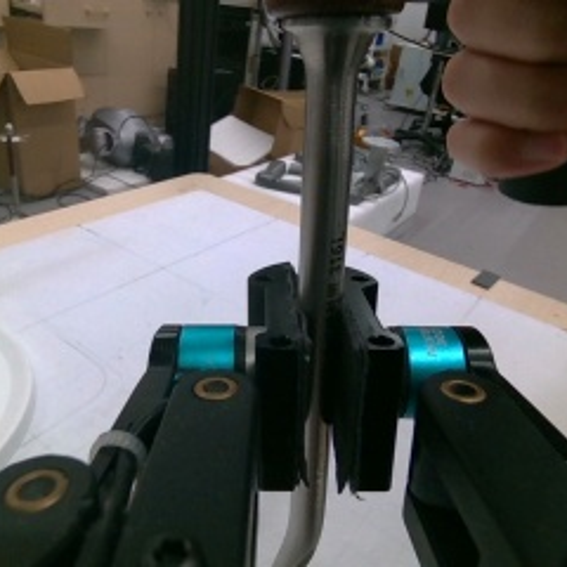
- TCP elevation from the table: 17.5 centimeters
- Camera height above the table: 23.4 centimeters
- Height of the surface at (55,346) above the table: 0.0 centimeters
